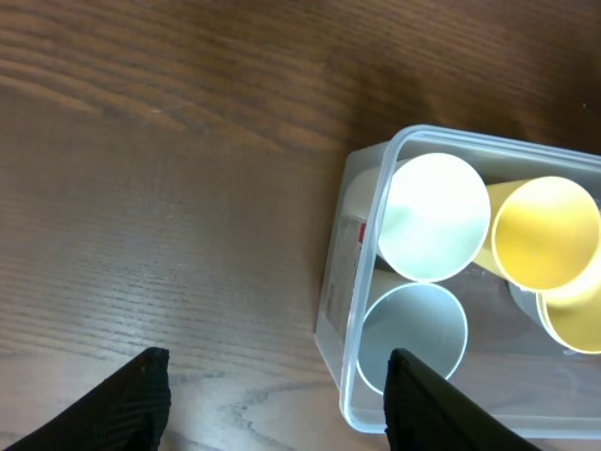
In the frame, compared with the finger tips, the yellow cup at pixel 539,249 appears higher.
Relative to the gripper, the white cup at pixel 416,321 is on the right.
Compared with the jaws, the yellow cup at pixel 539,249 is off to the right.
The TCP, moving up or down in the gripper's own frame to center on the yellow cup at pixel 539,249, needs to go 6.8 cm down.
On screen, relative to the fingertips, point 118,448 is lower.
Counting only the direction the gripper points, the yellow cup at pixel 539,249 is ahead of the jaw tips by 17.7 cm.
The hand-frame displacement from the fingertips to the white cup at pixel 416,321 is 10.6 cm right, 12.0 cm down and 16.4 cm forward.
